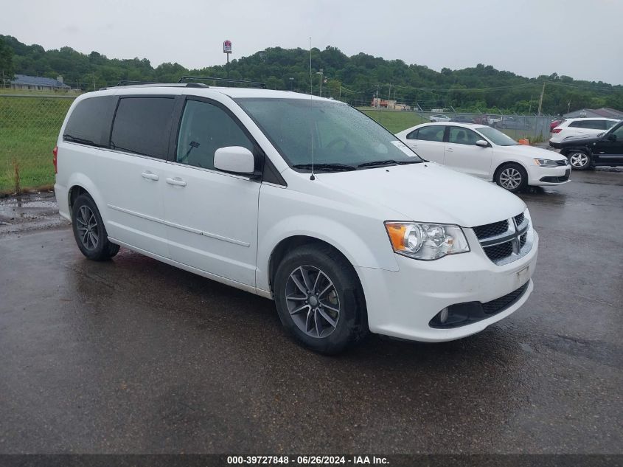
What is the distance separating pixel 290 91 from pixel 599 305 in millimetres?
3517

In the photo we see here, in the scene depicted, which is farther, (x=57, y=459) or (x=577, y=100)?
(x=577, y=100)

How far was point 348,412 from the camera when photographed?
9.90 feet

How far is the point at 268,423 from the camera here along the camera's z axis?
9.50 feet

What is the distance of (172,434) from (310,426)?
29.1 inches

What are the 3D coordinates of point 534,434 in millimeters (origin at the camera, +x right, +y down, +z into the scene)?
(1204, 1085, 2840)

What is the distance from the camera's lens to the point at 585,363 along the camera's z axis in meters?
3.65

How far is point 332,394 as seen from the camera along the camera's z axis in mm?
3201

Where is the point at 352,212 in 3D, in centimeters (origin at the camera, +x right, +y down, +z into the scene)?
(27, -14, 338)

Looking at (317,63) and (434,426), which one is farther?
(317,63)

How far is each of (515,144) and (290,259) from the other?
1015 cm

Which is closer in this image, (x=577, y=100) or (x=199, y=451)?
(x=199, y=451)

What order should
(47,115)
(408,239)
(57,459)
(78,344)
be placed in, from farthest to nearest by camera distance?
(47,115) → (78,344) → (408,239) → (57,459)

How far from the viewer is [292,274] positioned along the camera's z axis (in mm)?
3705

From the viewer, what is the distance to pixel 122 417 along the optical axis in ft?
9.60

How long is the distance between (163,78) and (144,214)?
12.6ft

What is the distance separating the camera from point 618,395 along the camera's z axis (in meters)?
3.25

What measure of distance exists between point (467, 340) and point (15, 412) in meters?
3.04

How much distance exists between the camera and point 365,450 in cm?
269

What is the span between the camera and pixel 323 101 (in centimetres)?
502

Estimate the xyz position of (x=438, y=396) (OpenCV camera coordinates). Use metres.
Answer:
(0.77, 0.99, 3.21)

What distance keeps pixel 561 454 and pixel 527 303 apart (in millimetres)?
2247

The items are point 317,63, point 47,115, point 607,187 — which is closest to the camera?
point 317,63
